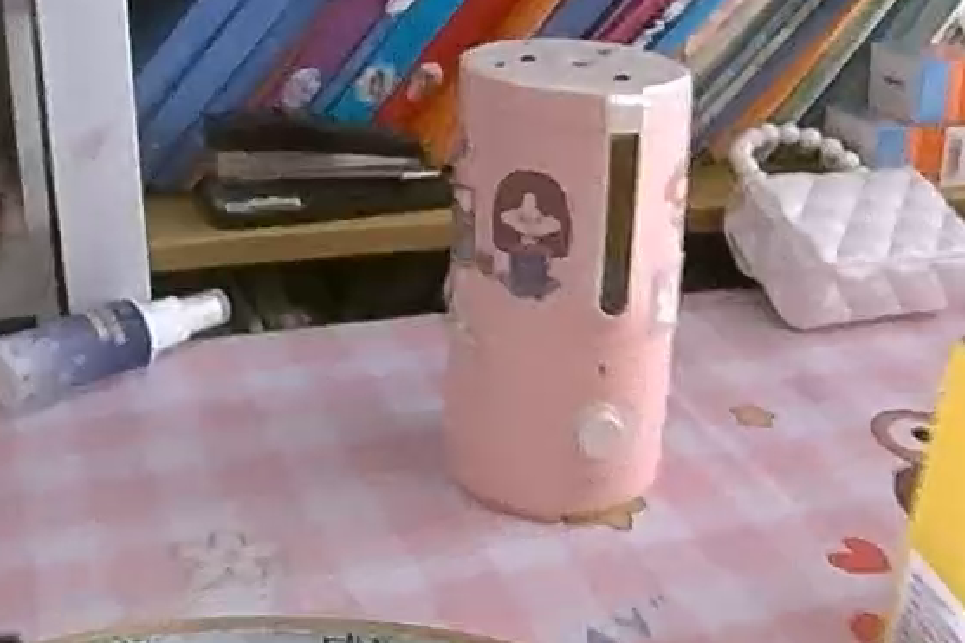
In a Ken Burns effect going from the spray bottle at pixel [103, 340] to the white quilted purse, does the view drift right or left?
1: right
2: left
1
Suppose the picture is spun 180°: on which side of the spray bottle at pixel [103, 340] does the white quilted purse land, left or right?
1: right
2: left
2
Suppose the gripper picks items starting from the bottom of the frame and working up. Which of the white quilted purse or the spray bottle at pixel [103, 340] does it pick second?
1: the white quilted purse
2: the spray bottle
1
